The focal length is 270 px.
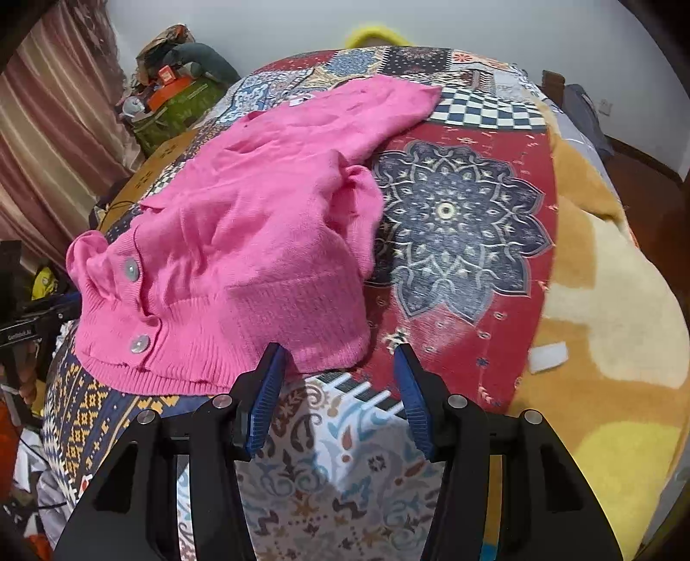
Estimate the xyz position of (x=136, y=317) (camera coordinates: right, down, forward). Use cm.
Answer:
(-14.7, 2.3, 15.4)

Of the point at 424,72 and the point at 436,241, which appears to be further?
the point at 424,72

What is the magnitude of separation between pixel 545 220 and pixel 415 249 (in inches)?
3.08

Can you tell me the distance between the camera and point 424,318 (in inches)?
4.86

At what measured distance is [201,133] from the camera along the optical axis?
0.505 meters

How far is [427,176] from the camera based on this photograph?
0.143 m

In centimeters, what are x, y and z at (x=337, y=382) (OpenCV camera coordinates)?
(0.0, 4.4, 11.7)

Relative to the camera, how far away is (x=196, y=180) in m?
0.224

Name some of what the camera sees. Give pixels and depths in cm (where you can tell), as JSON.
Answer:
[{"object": "yellow-brown blanket", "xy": [604, 301]}, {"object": "striped curtain", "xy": [42, 129]}, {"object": "bedspread", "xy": [466, 224], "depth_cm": 12.8}, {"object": "cardigan", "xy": [258, 241], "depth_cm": 11.5}]

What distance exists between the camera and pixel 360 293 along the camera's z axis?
11.7 cm

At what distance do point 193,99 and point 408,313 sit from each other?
1674 millimetres

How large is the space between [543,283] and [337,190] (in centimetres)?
11.8

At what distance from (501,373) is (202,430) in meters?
0.122

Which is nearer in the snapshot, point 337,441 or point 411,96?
point 337,441

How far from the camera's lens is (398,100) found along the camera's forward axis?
0.630 feet

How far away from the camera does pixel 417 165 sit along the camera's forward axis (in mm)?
147

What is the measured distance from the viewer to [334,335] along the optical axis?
4.55 inches
